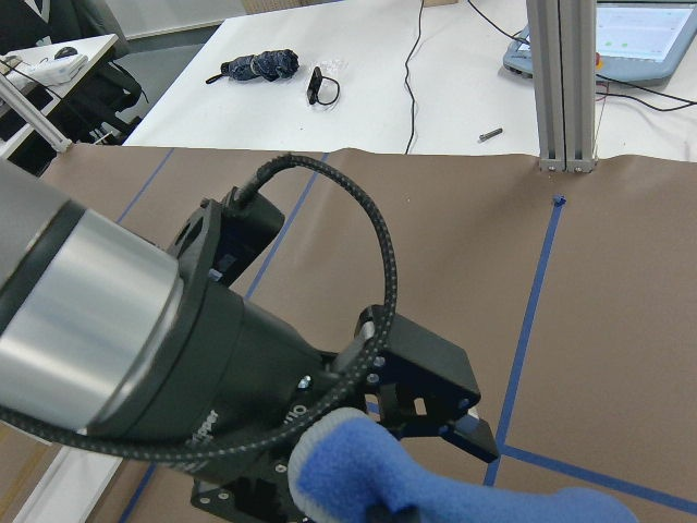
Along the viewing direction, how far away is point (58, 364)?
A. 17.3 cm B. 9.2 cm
A
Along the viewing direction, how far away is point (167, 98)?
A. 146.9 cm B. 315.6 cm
A
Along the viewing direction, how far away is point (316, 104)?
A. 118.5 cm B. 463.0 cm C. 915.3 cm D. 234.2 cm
A
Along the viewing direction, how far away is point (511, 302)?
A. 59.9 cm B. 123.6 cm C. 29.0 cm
A
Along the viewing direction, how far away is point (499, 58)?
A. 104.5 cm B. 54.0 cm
A
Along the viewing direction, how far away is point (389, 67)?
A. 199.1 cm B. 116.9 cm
B
